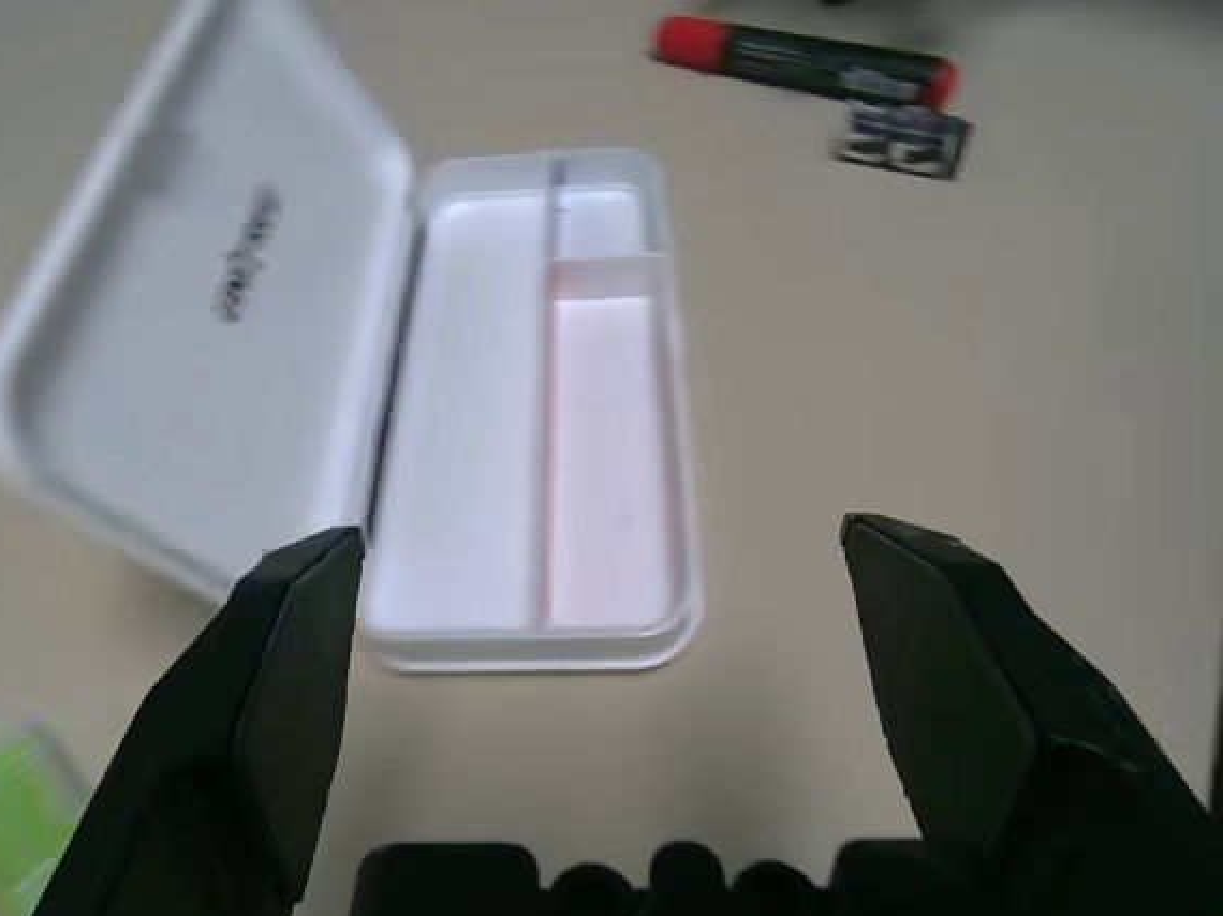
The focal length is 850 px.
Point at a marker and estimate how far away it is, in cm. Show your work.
Location: (762, 54)
Edge pixels: (655, 39), (954, 88)
Size in pixels = √((954 - 655)² + (88 - 39)²) = 303 px
Physical size ≈ 12.3 cm
Depth = focal length · physical size / size in pixels = 850 · 12.3 / 303 = 34.5 cm
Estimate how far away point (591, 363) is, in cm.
25.7
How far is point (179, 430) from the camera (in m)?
0.196
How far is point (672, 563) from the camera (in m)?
0.217
